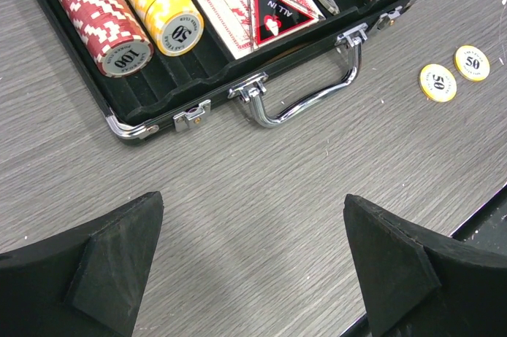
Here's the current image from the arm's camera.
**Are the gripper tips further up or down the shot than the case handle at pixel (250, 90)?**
In the shot, the gripper tips appear further down.

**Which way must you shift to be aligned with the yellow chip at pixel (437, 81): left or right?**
Right, I think.

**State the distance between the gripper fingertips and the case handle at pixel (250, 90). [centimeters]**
10.5 centimeters from the fingertips.

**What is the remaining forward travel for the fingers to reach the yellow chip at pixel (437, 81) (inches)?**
The yellow chip at pixel (437, 81): 6.8 inches.

